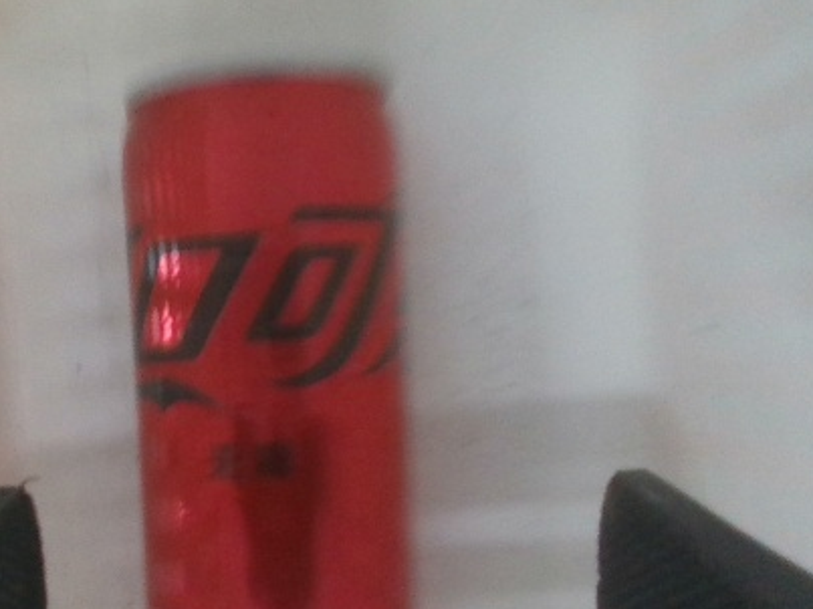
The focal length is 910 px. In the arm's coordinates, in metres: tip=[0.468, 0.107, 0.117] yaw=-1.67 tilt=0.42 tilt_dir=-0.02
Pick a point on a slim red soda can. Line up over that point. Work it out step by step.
Slim red soda can: pixel (259, 357)
Where the gripper would land: (328, 480)
Gap right in the image ≈ -0.012 m
Gap up in the image ≈ 0.024 m
Image right, in the arm's axes = (cos(yaw), sin(yaw)) = (cos(-1.67), sin(-1.67)) = (-0.099, -0.995)
Image up, in the arm's axes = (-sin(yaw), cos(yaw)) = (0.995, -0.099)
Move = gap right × image right + gap up × image up = -0.012 × (-0.099, -0.995) + 0.024 × (0.995, -0.099) = (0.025, 0.010) m
Goal = tip + move = (0.468, 0.107) + (0.025, 0.010) = (0.493, 0.117) m
Length of the move = √(0.025² + 0.010²) = 0.027 m
Lined up already (within 0.02 m)? 0.027 ≥ 0.02, so no
